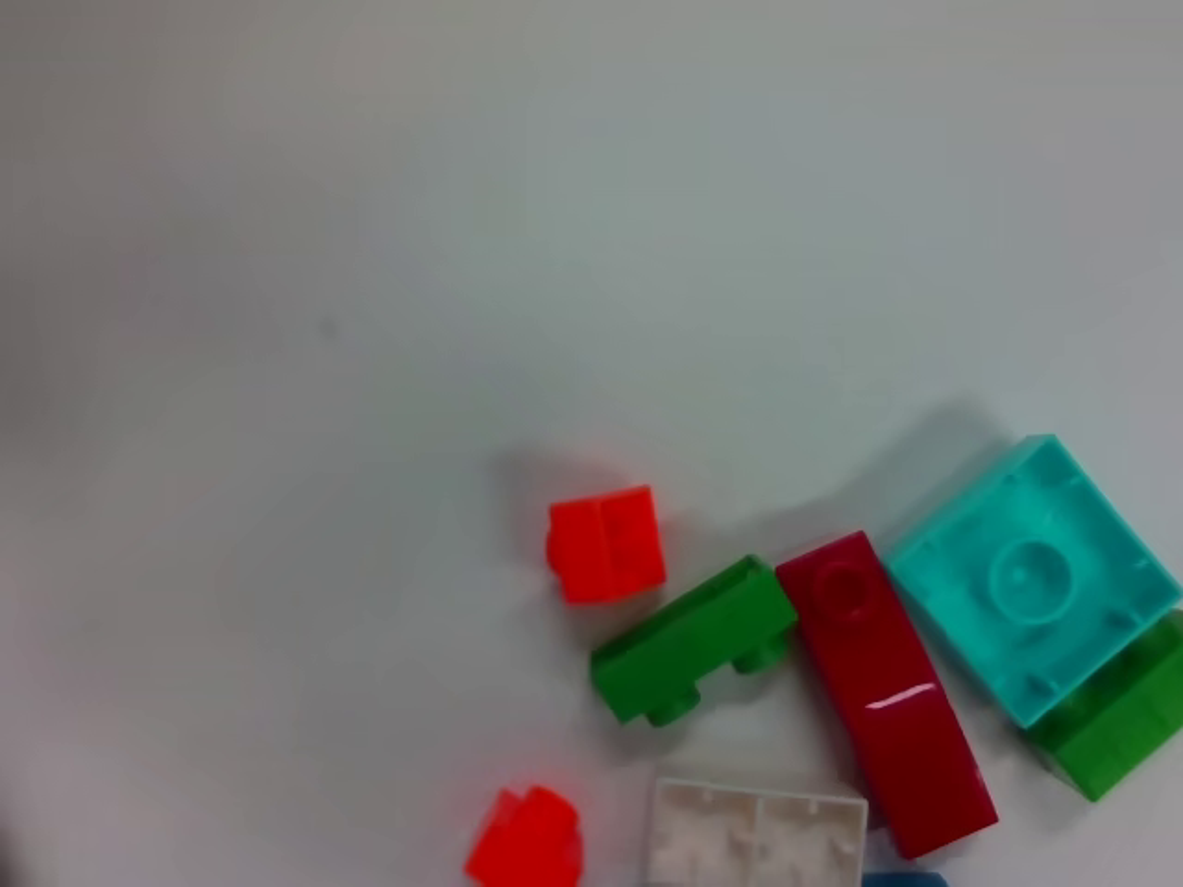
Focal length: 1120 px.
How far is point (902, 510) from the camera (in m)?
0.181
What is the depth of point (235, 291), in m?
0.182
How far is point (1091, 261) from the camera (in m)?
0.180
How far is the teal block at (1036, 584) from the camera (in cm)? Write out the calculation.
Actual size ≈ 3.2 cm
Opposite edges: (962, 494), (1103, 665)
Size in pixels = √((1103 − 962)² + (665 − 494)²) = 222 px
Depth = focal length × actual size ÷ size in pixels = 1120 × 3.2 ÷ 222 = 16.1 cm
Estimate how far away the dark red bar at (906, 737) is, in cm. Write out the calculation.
Actual size ≈ 4.8 cm
Opposite edges: (820, 549), (953, 840)
Size in pixels = √((953 − 820)² + (840 − 549)²) = 320 px
Depth = focal length × actual size ÷ size in pixels = 1120 × 4.8 ÷ 320 = 16.8 cm
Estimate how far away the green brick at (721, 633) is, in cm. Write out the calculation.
Actual size ≈ 3.1 cm
Opposite edges: (607, 702), (784, 596)
Size in pixels = √((784 − 607)² + (702 − 596)²) = 206 px
Depth = focal length × actual size ÷ size in pixels = 1120 × 3.1 ÷ 206 = 16.9 cm
